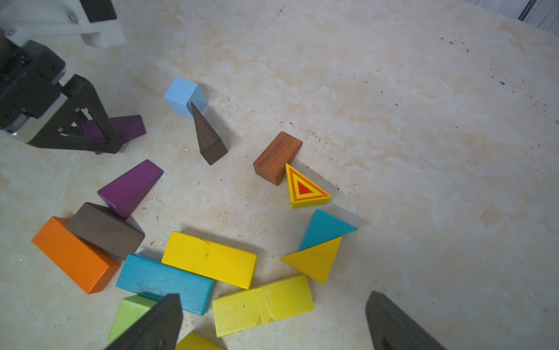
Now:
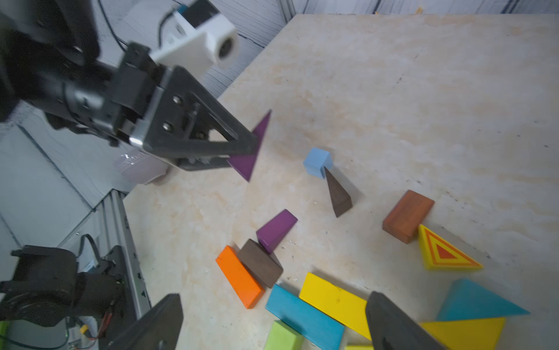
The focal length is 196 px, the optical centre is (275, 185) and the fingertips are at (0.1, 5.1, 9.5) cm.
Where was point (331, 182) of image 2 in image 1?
[199, 122]
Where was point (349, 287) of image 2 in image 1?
[220, 238]
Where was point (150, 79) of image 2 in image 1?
out of view
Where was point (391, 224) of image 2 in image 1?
[260, 166]
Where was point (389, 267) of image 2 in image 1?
[261, 210]
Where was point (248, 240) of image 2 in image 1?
[84, 204]
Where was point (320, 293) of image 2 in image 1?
[186, 252]
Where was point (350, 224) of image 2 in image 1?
[224, 171]
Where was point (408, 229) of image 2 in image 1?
[276, 169]
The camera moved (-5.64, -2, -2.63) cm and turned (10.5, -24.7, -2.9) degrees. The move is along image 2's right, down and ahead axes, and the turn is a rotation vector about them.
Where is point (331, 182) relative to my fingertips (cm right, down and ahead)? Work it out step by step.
In image 1: (199, 122)
Lens distortion: small
Without the rotation = (199, 122) rotated by (-10.5, 24.7, 2.9) degrees = (290, 162)
Shift in x = 290 - 331 = -41 px
Pixels from centre = 290 - 275 = 15 px
Depth = (focal length * move right - pixels from centre * move ahead) / shift = (196 * (-5.64) - 15 * (-2.63)) / (-41) = (-1105.44 - (-39.45)) / (-41) = -1065.99 / (-41) = 26.0 cm
Right of the camera = (x - centre x) * depth / focal length = (331 - 275) * 26.0 / 196 = 7.4 cm
Down from the camera = (y - centre y) * depth / focal length = (182 - 185) * 26.0 / 196 = -0.4 cm
Offset = (right, down, depth) - fingertips = (7.4, -0.4, 26.0) - (0.1, 5.1, 9.5) = (7.3, -5.5, 16.5) cm
If I closed now, would that point be between the fingertips? no
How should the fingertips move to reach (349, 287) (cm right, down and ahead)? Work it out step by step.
In image 1: (220, 238)
Lens distortion: small
Without the rotation = (220, 238) rotated by (-10.5, 24.7, 2.9) degrees = (302, 276)
Shift in x = 302 - 349 = -47 px
Pixels from centre = 302 - 275 = 27 px
Depth = (focal length * move right - pixels from centre * move ahead) / shift = (196 * (-5.64) - 27 * (-2.63)) / (-47) = (-1105.44 - (-71.01)) / (-47) = -1034.43 / (-47) = 22.0 cm
Right of the camera ~ 8.3 cm
Down from the camera ~ 10.6 cm
Offset = (right, down, depth) - fingertips = (8.3, 10.6, 22.0) - (0.1, 5.1, 9.5) = (8.2, 5.5, 12.5) cm
If I closed now, would that point be between the fingertips? no
